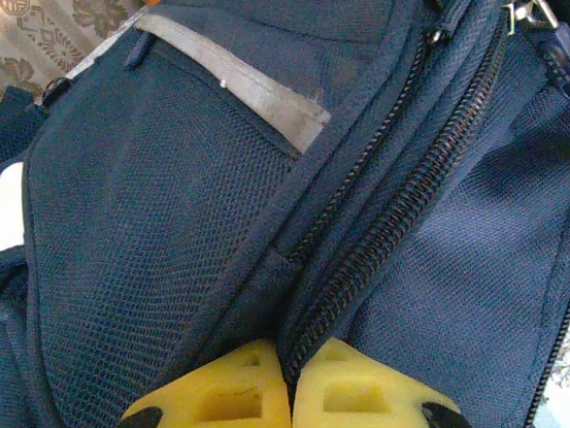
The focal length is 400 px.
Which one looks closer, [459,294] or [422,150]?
[422,150]

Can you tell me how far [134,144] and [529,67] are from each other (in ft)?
0.39

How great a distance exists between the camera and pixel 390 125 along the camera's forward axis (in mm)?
77

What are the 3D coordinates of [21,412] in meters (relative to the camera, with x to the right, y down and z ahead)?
(-0.085, 0.063, 0.127)

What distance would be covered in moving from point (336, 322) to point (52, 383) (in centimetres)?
8.9

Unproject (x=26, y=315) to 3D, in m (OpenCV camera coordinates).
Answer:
(-0.093, 0.036, 0.143)

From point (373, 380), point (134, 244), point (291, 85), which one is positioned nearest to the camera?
point (373, 380)

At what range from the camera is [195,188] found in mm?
105

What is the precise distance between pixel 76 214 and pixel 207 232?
77 mm

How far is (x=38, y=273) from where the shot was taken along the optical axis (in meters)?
0.14

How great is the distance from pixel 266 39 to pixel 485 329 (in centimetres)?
9.5

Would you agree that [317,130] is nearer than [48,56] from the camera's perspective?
Yes

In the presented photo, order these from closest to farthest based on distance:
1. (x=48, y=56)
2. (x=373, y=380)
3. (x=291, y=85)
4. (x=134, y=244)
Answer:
(x=373, y=380) → (x=291, y=85) → (x=134, y=244) → (x=48, y=56)

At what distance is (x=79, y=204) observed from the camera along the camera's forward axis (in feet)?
0.48

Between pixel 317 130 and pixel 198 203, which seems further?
pixel 198 203

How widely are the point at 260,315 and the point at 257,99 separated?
0.05 meters

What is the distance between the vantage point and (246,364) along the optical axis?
3.05 inches

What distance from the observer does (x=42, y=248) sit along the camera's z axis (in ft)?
0.49

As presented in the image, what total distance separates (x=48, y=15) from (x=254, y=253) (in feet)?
1.67

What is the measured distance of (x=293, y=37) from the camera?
0.336ft

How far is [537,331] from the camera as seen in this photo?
4.09 inches

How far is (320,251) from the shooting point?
0.257 ft

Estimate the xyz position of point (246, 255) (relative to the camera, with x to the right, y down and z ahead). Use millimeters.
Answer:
(-7, 8, 77)
